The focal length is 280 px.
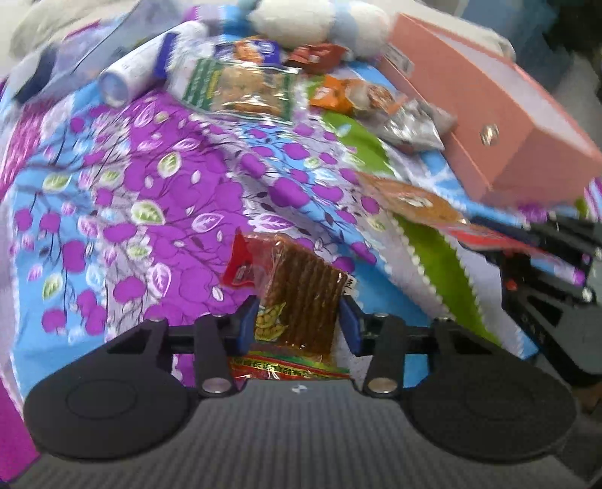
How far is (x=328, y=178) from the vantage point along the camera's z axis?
0.24m

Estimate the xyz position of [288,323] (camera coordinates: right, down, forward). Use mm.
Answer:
(-7, 44, 139)

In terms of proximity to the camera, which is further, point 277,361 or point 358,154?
point 358,154

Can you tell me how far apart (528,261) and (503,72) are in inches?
21.99

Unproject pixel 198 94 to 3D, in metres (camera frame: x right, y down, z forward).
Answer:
(-0.112, -0.155, 0.264)

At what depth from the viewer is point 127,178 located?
201 millimetres

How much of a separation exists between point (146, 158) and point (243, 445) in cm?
22.9

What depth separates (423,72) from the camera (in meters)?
0.31

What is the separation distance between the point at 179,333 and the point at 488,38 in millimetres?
1312

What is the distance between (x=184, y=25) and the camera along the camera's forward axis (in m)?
0.31

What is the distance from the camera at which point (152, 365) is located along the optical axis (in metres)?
0.06

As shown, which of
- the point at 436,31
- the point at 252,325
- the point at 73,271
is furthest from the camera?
the point at 436,31

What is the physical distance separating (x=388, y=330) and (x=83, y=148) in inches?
11.55

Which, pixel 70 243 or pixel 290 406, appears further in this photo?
pixel 70 243

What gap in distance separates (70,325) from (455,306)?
0.28 meters

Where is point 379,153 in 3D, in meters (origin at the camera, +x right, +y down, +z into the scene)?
(0.081, -0.087, 0.278)

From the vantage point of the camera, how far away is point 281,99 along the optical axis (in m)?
0.30

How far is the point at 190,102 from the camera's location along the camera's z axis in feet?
0.83

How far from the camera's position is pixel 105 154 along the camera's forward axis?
0.20m

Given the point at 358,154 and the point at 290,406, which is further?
the point at 358,154

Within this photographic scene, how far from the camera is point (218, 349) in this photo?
78mm

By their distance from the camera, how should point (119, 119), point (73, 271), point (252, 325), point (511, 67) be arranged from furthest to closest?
point (511, 67), point (119, 119), point (73, 271), point (252, 325)

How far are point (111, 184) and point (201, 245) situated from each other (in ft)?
0.34
